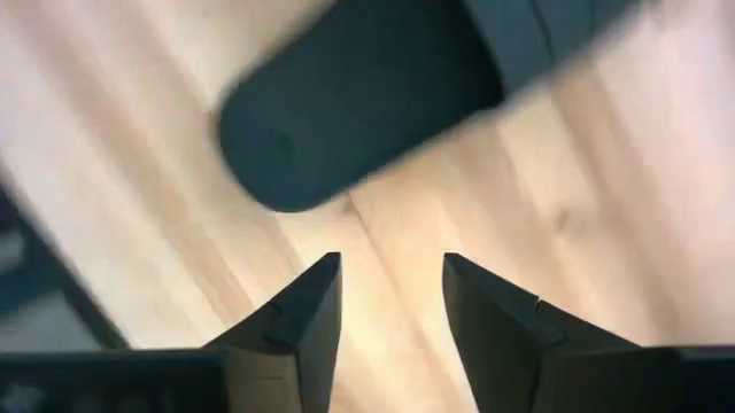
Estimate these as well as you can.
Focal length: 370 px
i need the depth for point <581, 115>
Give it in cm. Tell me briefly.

19.3 cm, roughly.

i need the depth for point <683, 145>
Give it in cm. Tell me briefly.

19.3 cm, roughly.

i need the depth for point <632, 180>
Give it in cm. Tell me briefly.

19.9 cm, roughly.

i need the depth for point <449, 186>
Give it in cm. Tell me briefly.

20.8 cm, roughly.

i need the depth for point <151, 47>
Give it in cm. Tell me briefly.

20.3 cm, roughly.

